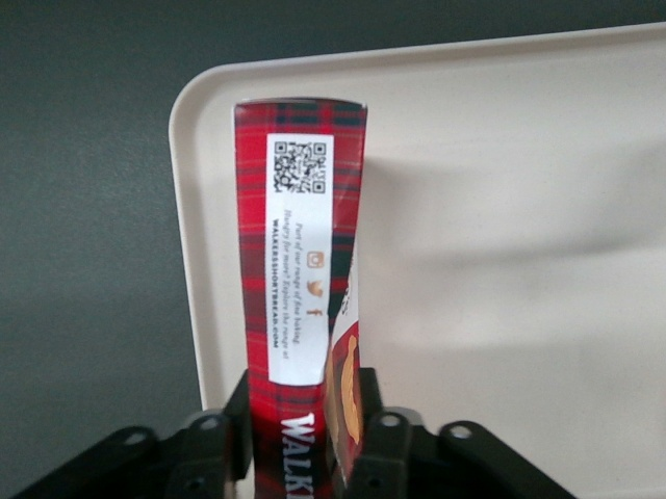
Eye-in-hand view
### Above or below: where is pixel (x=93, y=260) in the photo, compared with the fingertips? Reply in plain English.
In the photo, pixel (x=93, y=260) is above the fingertips.

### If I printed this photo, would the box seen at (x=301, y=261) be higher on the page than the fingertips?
Yes.

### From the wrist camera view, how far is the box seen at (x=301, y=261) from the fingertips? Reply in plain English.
Roughly 7.2 centimeters.

